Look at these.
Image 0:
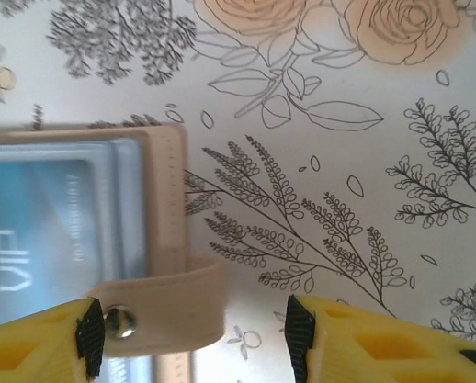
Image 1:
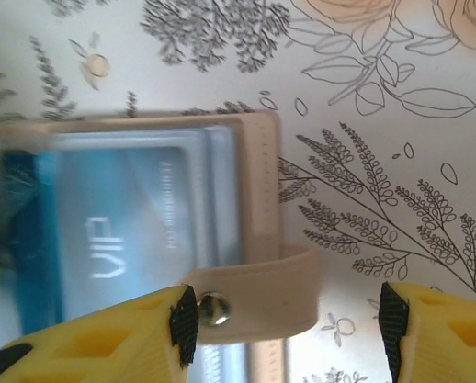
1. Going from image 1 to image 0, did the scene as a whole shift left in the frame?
Yes
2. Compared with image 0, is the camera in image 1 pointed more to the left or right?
Left
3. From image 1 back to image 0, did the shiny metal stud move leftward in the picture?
Yes
